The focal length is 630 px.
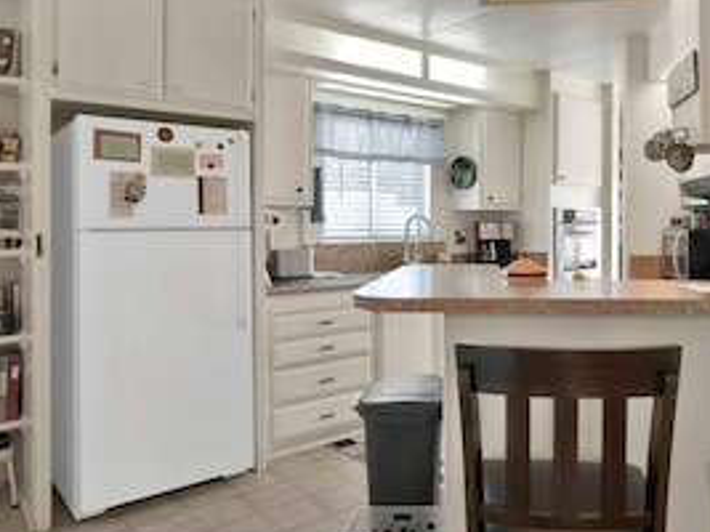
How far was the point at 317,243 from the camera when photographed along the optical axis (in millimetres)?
4418

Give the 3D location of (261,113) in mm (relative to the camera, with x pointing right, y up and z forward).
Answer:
(-418, 789, 3340)

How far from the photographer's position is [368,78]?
3958mm

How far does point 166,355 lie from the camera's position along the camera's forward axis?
3.04 metres

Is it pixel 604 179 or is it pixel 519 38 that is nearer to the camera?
pixel 519 38

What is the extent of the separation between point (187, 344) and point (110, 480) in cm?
61

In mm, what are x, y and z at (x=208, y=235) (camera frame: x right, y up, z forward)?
(-616, 152, 3106)

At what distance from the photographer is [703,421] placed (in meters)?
1.65

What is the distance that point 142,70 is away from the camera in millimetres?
3039

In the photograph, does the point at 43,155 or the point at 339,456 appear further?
the point at 339,456

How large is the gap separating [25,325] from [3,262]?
38cm

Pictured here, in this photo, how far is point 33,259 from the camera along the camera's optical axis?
298cm

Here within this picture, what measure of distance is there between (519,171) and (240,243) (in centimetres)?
258

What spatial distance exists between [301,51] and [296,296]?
138 centimetres

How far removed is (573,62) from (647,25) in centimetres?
103

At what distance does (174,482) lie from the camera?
3083 mm

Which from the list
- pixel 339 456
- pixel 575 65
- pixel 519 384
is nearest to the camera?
pixel 519 384

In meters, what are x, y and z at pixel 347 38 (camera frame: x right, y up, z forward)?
(0.00, 1.38, 3.81)

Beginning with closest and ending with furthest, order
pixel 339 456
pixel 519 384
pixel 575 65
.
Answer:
pixel 519 384 < pixel 339 456 < pixel 575 65

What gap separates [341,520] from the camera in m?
2.74

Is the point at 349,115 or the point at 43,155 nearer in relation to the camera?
the point at 43,155

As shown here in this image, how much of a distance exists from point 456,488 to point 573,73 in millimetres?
3751

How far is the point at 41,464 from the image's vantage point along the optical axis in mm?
2953
